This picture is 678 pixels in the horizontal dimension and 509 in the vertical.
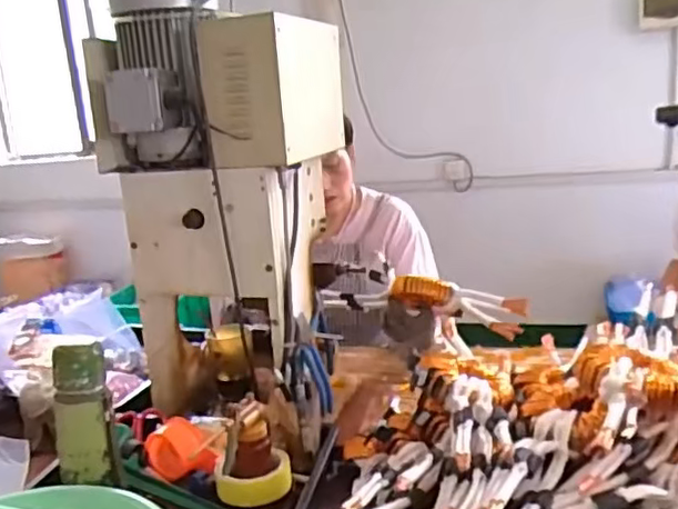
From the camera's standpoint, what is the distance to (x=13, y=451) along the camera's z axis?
0.795 meters

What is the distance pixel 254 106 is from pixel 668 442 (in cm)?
66.0

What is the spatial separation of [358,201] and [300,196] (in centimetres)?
53.6

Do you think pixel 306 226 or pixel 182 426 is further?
pixel 306 226

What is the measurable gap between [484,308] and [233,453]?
0.510 m

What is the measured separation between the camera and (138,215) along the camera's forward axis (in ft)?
3.351

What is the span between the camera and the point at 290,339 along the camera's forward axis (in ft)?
3.367

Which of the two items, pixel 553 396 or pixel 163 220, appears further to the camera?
pixel 163 220

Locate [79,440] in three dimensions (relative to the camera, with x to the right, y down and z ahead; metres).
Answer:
(-0.314, 0.225, 0.818)

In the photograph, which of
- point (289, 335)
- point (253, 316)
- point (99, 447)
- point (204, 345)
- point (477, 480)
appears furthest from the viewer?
point (253, 316)

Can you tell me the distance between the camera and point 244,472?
0.855 meters

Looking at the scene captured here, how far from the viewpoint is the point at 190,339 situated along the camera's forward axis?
121.3cm

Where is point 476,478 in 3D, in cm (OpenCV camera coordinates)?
(14.6, 23.9, 74.5)

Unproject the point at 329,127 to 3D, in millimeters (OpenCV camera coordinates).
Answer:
(-16, -202, 1090)

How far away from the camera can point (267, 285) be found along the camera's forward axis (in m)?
0.998

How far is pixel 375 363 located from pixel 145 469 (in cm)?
51.3

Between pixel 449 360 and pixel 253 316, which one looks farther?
pixel 253 316

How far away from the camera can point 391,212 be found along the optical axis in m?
1.539

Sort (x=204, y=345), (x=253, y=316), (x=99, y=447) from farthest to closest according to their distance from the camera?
(x=253, y=316) > (x=204, y=345) > (x=99, y=447)

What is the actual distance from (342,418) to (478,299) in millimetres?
301

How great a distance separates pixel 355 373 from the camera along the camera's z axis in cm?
127.4

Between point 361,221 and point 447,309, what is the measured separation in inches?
16.85

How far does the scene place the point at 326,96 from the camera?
1.081 meters
